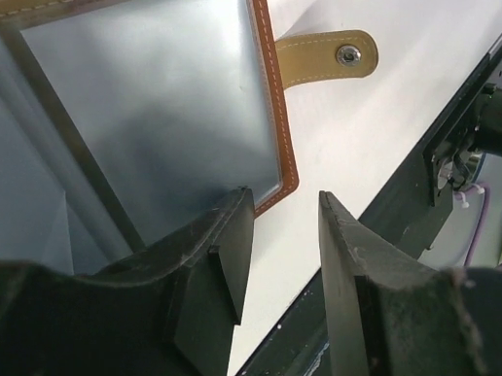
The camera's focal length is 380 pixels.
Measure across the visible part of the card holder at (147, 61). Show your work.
True size ≈ 11.3 cm
Opposite edges: (55, 128), (367, 35)
Size in the image = √((367 − 55)² + (128 − 35)²) = 326 px
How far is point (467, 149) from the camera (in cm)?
35.0
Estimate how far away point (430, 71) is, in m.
0.271
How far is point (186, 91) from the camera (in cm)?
12.4
